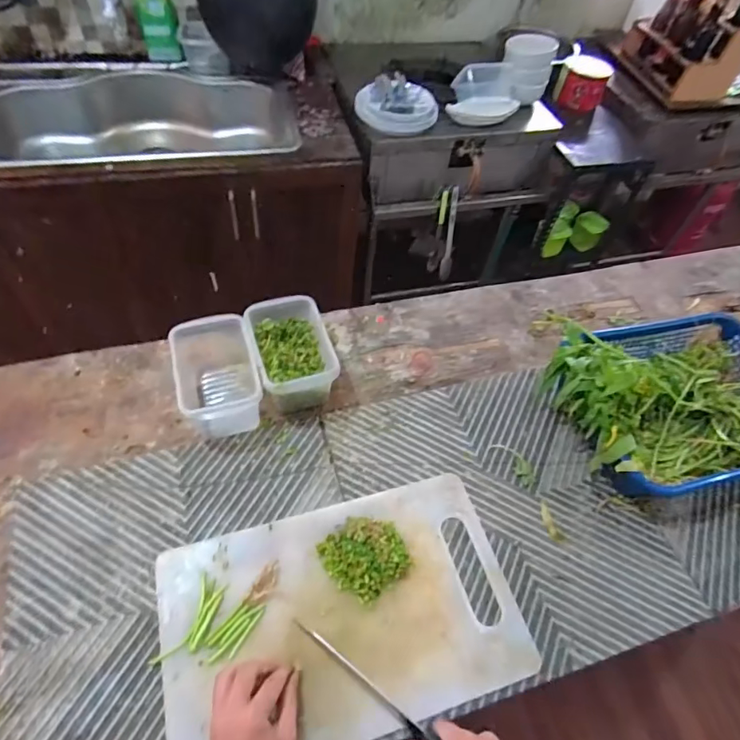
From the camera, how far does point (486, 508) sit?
0.662 meters

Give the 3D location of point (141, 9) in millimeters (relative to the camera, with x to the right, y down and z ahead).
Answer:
(-658, -1039, 1417)

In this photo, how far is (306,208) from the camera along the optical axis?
4.571 ft

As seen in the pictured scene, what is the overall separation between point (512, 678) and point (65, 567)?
52.6cm

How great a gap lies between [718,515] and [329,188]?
1.134 metres

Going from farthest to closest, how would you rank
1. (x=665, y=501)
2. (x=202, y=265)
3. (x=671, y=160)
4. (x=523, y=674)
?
(x=671, y=160) > (x=202, y=265) > (x=665, y=501) > (x=523, y=674)

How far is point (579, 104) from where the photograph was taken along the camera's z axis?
154.6cm

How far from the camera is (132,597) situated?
0.567 meters

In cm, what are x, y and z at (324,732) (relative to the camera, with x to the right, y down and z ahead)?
(-4.7, 37.7, 51.2)

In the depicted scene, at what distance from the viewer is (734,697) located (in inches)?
53.83

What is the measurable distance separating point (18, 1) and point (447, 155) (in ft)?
4.036

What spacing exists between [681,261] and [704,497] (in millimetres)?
568

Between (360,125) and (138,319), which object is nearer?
(360,125)

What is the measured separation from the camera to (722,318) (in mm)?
779

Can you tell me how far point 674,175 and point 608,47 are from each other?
0.515m

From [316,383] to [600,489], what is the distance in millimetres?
425

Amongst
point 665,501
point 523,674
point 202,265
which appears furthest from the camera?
point 202,265

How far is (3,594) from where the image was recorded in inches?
22.06

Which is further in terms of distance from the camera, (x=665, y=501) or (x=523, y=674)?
(x=665, y=501)

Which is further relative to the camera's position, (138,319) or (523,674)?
(138,319)

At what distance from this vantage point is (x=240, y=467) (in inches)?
26.35

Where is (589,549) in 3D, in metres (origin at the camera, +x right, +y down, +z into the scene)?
(0.284, 0.233, 0.636)

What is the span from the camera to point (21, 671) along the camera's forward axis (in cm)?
51.7
